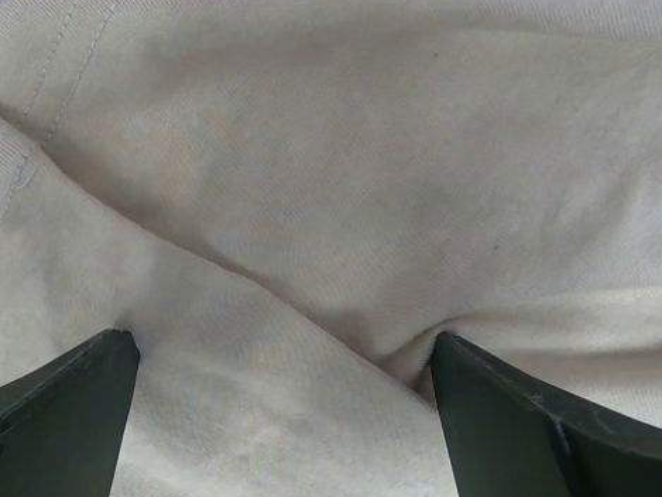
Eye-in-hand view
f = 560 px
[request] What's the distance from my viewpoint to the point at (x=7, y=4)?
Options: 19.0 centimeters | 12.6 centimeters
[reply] 12.6 centimeters
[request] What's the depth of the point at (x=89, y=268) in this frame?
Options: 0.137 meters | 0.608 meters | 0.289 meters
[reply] 0.137 meters
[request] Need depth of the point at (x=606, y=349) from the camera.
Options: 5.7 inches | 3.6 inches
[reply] 5.7 inches
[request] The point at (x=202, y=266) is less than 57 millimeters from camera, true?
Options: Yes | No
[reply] No
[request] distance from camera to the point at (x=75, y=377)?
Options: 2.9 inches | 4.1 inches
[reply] 4.1 inches
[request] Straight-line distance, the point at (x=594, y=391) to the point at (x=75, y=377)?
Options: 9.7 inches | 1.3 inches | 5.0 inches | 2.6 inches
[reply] 5.0 inches
